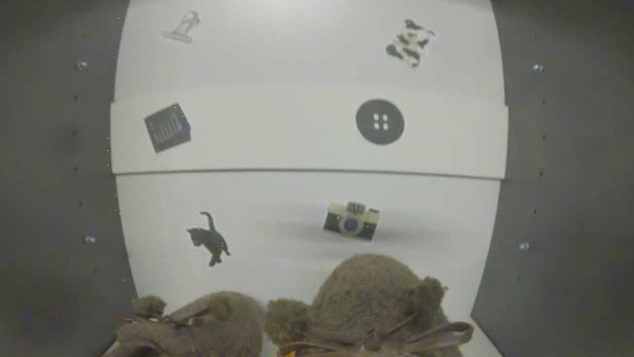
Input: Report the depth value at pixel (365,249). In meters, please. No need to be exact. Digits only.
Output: 0.26
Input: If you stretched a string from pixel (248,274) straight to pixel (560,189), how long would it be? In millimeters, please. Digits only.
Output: 267
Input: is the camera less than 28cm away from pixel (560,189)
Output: yes
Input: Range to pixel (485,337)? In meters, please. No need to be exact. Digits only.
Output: 0.24
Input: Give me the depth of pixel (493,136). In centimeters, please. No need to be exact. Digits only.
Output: 25
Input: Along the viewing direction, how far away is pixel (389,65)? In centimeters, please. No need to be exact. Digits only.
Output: 24
